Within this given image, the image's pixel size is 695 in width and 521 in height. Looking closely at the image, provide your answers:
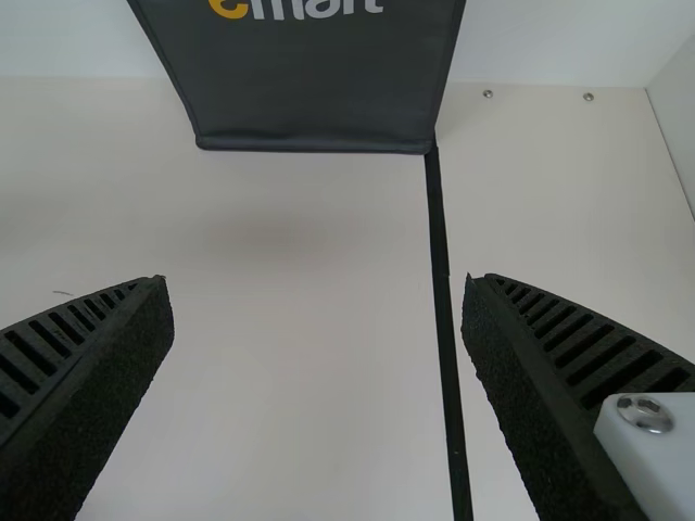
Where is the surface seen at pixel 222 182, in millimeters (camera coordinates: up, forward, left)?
(94, 517, 153)

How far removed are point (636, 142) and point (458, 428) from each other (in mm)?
442

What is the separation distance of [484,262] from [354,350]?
6.97 inches

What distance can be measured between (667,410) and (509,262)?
438 millimetres

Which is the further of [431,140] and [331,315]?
[431,140]

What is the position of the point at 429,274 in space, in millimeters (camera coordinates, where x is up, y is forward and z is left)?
(-16, 471, -89)

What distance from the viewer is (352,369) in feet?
1.398

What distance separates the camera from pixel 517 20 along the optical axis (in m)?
0.511

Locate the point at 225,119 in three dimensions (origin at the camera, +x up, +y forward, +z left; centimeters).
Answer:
(16.5, 50.2, 14.5)

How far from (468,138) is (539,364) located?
519 millimetres

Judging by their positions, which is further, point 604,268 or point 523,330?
point 604,268

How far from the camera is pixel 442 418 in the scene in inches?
16.06

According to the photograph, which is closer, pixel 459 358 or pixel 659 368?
pixel 659 368

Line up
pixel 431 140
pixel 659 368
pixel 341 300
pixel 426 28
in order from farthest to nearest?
pixel 431 140 → pixel 341 300 → pixel 426 28 → pixel 659 368

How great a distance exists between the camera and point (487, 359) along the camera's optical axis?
9.9 centimetres

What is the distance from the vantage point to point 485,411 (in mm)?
410

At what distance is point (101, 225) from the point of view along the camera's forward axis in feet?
1.611

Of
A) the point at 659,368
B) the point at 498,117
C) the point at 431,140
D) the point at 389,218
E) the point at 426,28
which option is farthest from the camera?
the point at 498,117

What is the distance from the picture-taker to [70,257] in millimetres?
473

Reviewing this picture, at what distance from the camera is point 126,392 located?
9.0 centimetres

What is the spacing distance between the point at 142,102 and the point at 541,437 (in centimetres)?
63.5

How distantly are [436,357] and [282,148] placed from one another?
1.013 feet

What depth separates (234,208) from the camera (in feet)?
1.647
